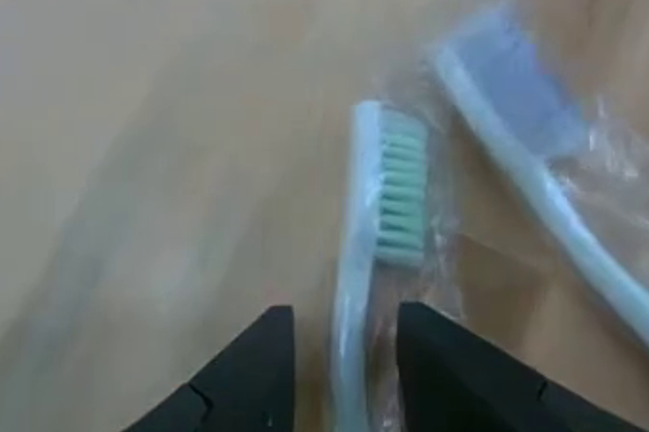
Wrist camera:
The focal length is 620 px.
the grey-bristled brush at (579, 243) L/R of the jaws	right
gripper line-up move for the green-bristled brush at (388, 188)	right: 0.7 centimetres / up: 2.0 centimetres
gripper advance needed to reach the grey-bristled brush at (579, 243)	0.9 centimetres
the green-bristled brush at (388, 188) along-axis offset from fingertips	1.3 centimetres
